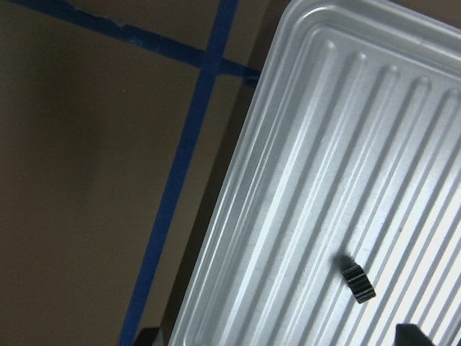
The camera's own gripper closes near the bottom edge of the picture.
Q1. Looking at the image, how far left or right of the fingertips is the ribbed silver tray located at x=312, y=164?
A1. Right: 2.7cm.

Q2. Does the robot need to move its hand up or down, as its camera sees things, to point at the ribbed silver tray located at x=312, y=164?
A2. Up.

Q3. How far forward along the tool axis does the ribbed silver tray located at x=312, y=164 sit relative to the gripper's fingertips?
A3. 7.7cm.

